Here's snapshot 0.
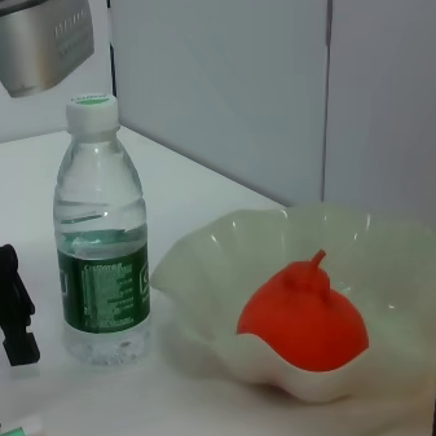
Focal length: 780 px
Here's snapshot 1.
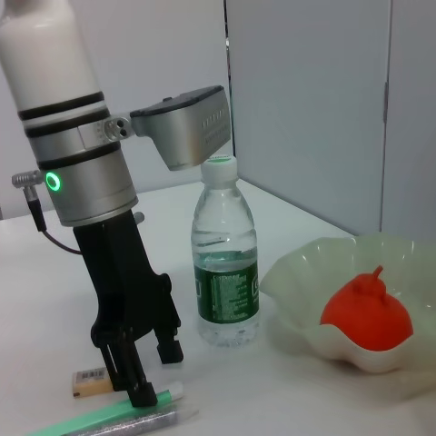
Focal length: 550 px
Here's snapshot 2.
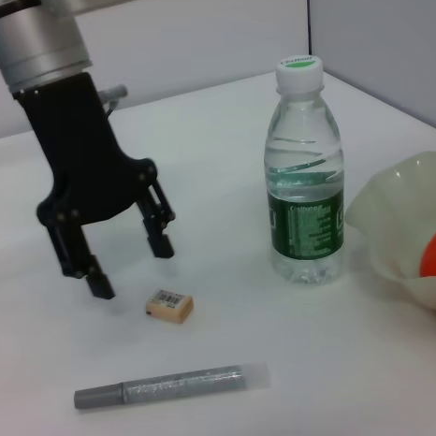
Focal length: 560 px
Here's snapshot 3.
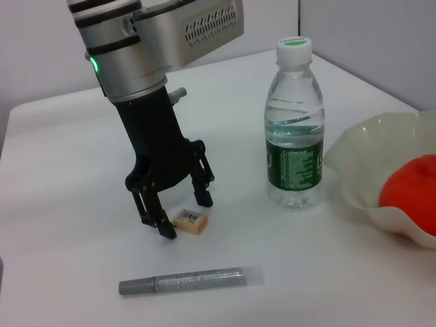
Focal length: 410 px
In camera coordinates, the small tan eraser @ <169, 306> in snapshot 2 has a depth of 44 centimeters.
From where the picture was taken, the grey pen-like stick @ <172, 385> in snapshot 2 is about 38 centimeters away.
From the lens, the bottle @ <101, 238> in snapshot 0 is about 49 centimeters away.
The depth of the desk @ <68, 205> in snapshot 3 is 50 centimeters.
